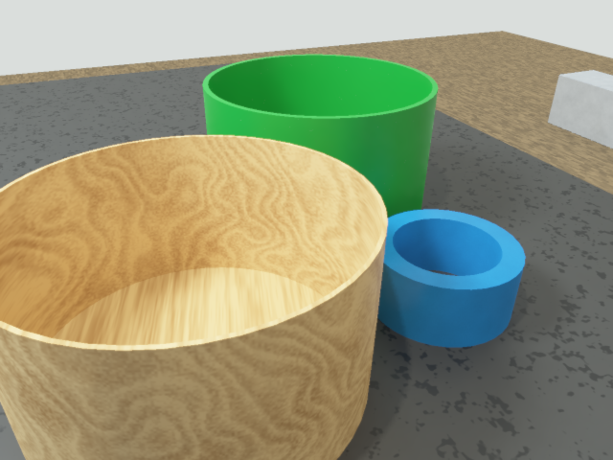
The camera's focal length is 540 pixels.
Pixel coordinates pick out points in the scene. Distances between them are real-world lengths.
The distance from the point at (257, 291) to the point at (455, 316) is 5.7 inches.
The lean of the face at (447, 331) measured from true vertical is 0 degrees.
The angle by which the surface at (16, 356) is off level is 90 degrees.
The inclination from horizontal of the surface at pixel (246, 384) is 89 degrees.
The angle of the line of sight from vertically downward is 60 degrees.
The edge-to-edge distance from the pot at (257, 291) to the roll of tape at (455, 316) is 0.8 inches.
